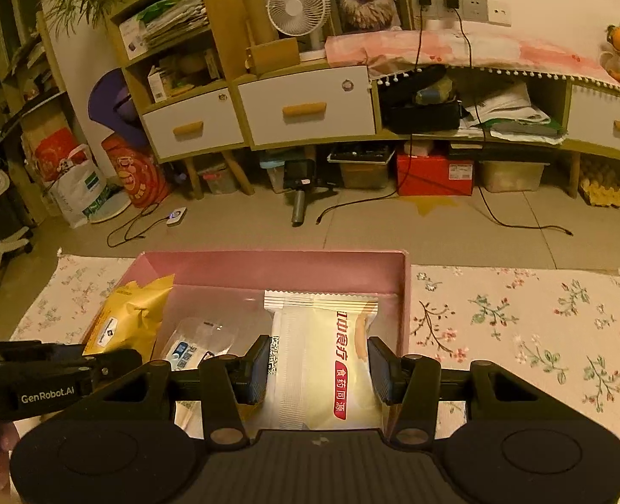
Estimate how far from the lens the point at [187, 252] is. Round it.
It's roughly 0.27 meters from the lens.
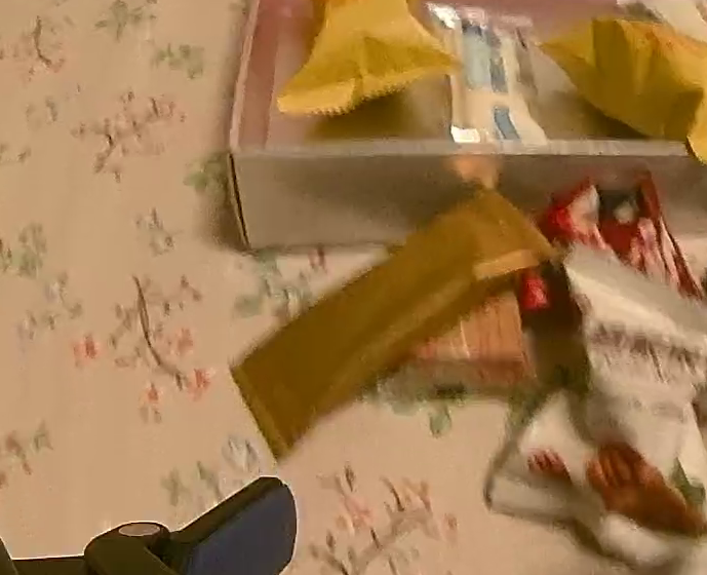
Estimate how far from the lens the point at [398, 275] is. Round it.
It's roughly 0.24 meters from the lens.
